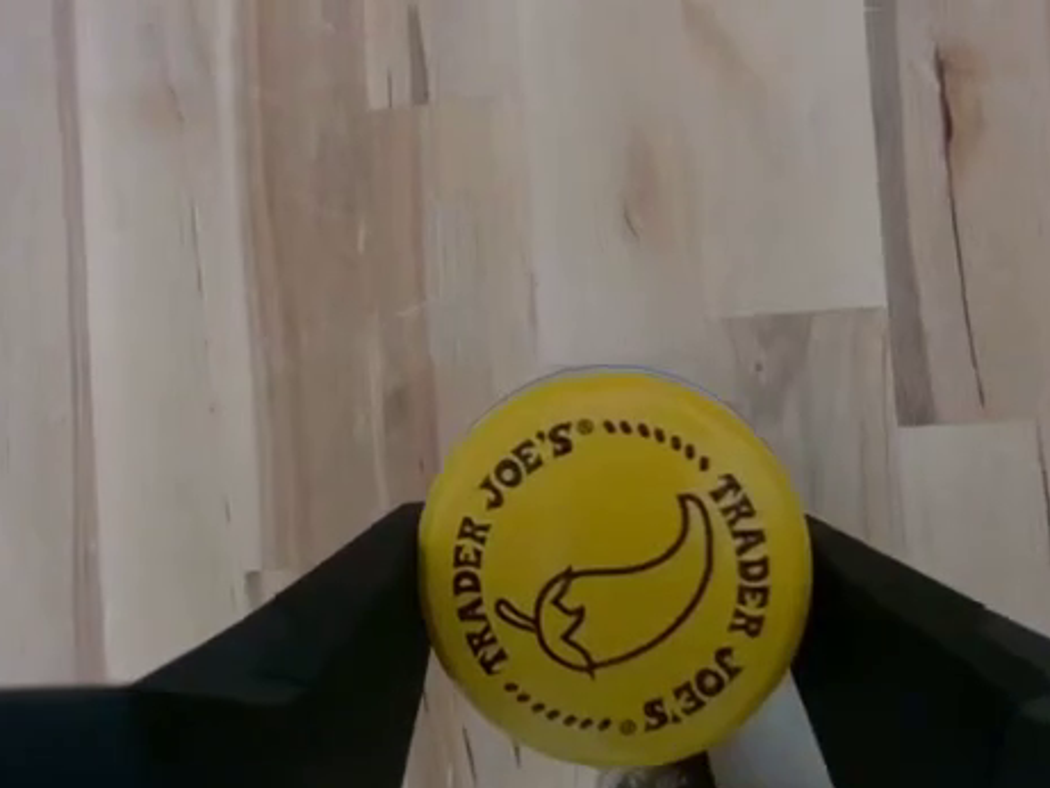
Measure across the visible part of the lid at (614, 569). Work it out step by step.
Actual size: about 4.7 cm
Opposite edges: (614, 372), (614, 764)
Size in the image = 764 - 372 = 392 px
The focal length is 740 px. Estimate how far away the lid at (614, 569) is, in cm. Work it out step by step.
Distance from the camera = focal length * actual size / size in the image = 740 * 4.7 / 392 = 8.9 cm
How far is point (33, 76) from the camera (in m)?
0.218
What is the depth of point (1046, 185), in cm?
18.4
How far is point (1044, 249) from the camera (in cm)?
18.4
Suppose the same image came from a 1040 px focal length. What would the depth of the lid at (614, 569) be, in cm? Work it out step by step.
Distance from the camera = focal length * actual size / size in the image = 1040 * 4.7 / 392 = 12.5 cm
